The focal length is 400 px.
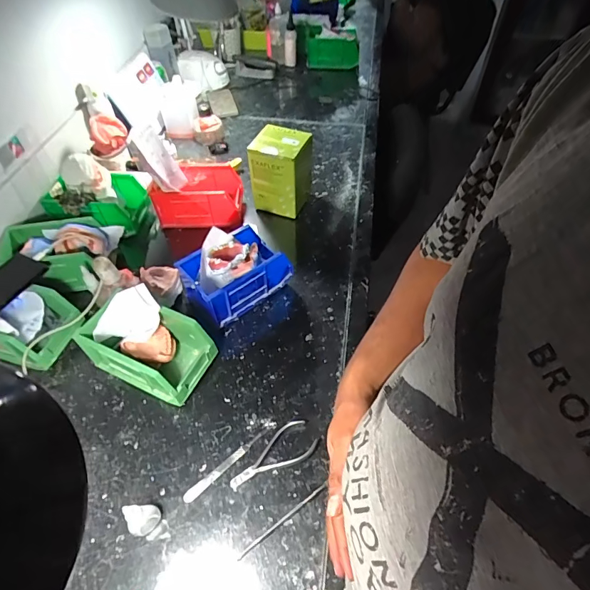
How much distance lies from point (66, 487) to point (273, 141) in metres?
0.667

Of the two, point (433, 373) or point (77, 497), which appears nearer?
point (77, 497)

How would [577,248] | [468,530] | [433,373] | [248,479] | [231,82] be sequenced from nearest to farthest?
1. [577,248]
2. [468,530]
3. [433,373]
4. [248,479]
5. [231,82]

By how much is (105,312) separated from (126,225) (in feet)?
0.804

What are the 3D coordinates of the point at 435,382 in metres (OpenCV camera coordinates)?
(0.086, 0.053, 0.244)

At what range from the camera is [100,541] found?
1.553 feet

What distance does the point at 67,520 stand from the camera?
0.193 meters

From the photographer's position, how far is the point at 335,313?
68.1 centimetres

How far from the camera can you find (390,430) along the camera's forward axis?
0.282m

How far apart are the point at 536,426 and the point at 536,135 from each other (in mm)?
184

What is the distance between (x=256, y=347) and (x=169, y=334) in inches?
5.35

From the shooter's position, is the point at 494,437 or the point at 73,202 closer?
the point at 494,437

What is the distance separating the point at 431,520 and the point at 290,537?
313 mm

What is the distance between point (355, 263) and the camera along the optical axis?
0.745 meters

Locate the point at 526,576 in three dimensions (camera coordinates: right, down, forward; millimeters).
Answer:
(96, 117, 165)

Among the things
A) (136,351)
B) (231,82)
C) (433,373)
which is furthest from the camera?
(231,82)

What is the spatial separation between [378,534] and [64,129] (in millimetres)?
1020

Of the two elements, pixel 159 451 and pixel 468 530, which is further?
pixel 159 451

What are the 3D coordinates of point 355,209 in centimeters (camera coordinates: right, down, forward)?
(12.6, -17.9, 83.7)

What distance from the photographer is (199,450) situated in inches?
21.28

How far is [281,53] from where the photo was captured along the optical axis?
114.2cm

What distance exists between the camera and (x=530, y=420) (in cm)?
17.2

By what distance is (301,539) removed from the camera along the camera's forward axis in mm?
474
